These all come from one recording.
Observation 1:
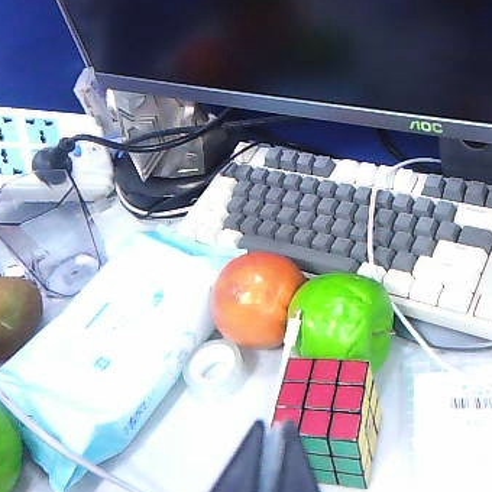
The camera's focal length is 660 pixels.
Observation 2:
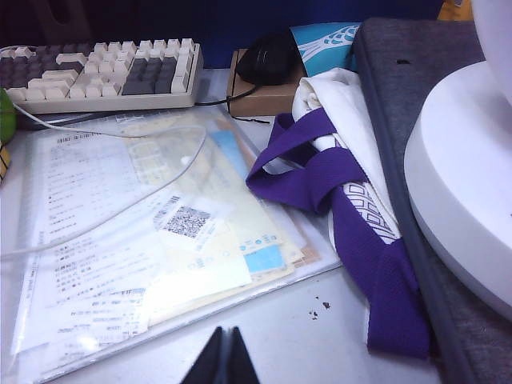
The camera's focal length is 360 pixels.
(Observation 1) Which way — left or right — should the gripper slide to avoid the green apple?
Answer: left
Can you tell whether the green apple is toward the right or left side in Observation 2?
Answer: left
